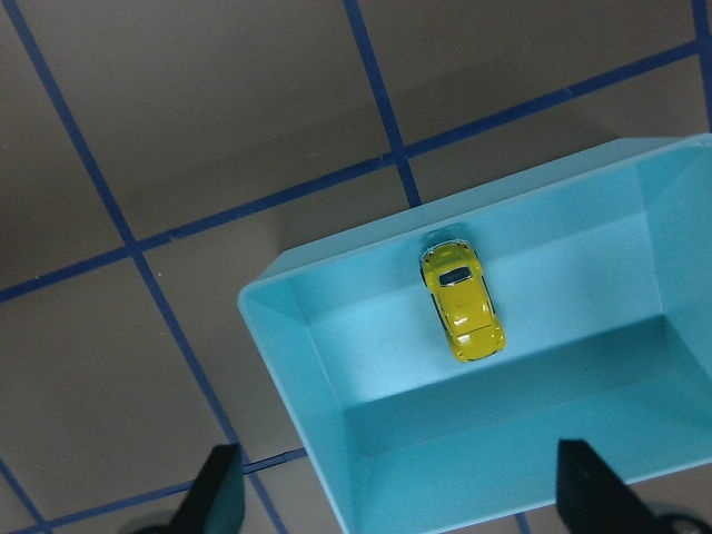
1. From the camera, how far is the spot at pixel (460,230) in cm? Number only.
42.8
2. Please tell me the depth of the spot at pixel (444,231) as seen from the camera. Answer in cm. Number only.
42.9
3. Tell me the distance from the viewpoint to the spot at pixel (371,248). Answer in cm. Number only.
33.5
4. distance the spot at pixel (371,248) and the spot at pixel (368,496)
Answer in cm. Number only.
24.5
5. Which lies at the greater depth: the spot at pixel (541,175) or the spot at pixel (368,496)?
spot at pixel (368,496)
